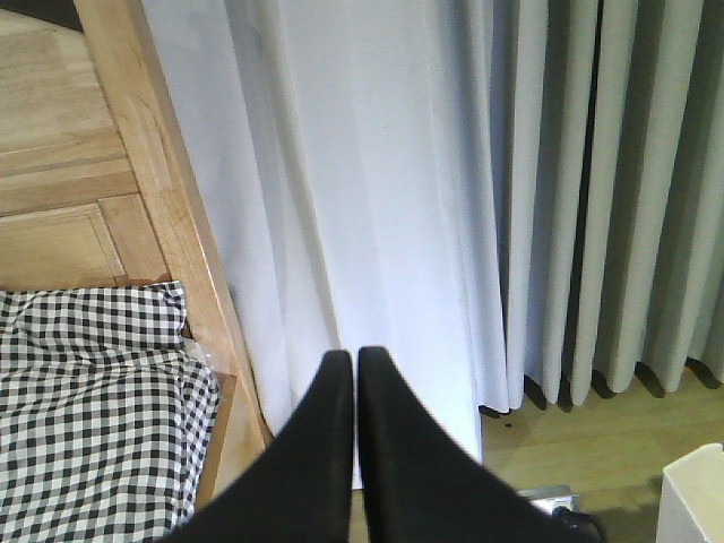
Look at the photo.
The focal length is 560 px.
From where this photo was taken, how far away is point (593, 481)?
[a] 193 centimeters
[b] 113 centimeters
b
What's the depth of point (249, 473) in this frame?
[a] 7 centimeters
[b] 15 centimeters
a
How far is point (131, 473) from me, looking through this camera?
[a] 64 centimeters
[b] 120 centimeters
a
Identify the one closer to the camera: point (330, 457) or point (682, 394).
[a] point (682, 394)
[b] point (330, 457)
b
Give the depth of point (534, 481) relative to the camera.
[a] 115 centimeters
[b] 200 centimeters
a
